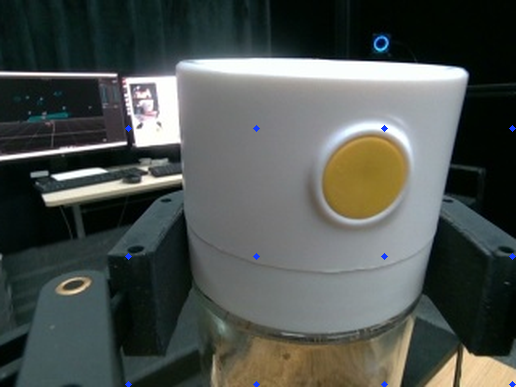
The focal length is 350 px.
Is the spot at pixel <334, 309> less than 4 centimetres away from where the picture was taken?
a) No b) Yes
a
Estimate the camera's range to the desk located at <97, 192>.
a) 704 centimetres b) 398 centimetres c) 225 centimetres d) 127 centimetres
d
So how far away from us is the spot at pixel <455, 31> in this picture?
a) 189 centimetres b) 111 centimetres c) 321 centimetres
b
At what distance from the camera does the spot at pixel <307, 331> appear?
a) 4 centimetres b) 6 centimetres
b
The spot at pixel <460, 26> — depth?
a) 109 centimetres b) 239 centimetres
a
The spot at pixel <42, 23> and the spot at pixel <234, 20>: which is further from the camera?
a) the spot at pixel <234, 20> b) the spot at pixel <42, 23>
a
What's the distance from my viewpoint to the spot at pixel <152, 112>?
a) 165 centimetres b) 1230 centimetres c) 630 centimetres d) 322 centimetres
a
